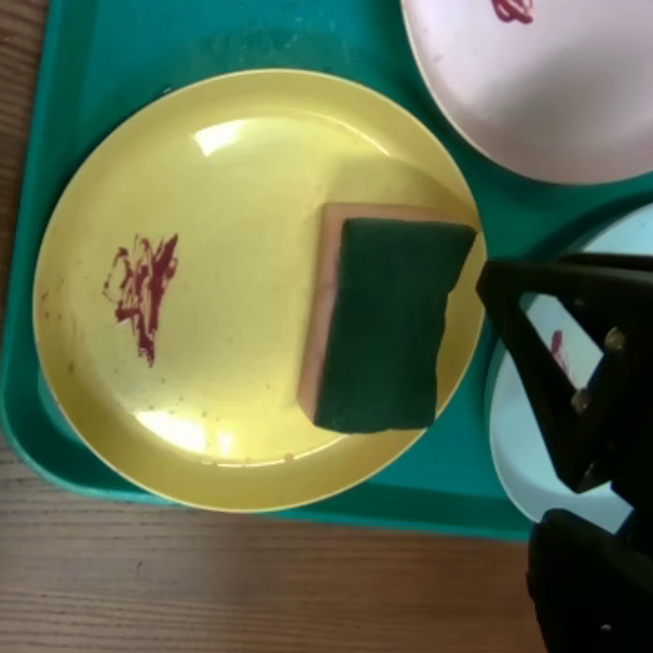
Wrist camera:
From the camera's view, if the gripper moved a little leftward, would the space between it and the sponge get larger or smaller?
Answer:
Larger.
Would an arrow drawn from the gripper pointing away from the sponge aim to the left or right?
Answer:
Left.
